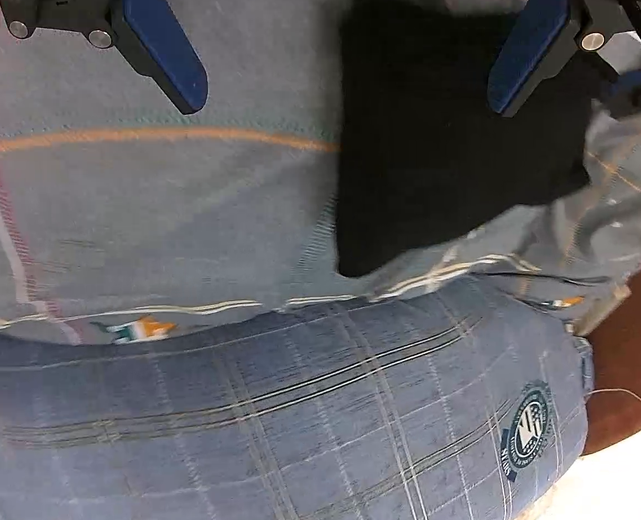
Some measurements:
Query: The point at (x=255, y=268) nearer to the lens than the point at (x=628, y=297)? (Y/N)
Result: Y
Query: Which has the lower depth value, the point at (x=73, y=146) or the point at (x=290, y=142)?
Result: The point at (x=73, y=146)
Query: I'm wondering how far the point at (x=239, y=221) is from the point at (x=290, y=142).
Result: 6.8 centimeters
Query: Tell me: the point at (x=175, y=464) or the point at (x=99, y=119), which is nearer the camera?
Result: The point at (x=99, y=119)
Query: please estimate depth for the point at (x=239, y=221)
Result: 22.0 centimeters
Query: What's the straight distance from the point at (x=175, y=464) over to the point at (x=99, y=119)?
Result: 32.4 centimeters
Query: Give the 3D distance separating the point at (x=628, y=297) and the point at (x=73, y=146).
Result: 85.4 centimeters
